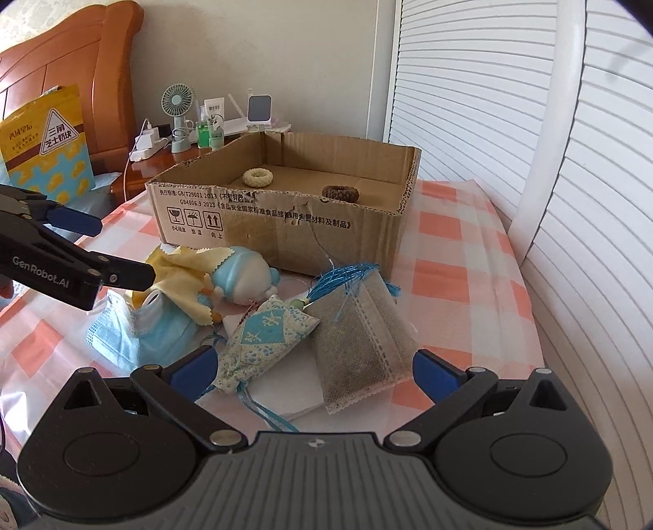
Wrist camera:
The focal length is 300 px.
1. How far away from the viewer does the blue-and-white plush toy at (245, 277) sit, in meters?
about 0.225 meters
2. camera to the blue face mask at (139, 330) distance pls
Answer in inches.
about 6.5 inches
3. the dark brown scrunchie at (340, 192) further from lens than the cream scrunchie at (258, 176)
no
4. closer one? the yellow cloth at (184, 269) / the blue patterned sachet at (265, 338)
the blue patterned sachet
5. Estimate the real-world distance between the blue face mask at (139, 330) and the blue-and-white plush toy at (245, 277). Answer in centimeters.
about 9.0 centimeters
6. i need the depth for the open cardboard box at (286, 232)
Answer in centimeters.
about 24.8 centimeters
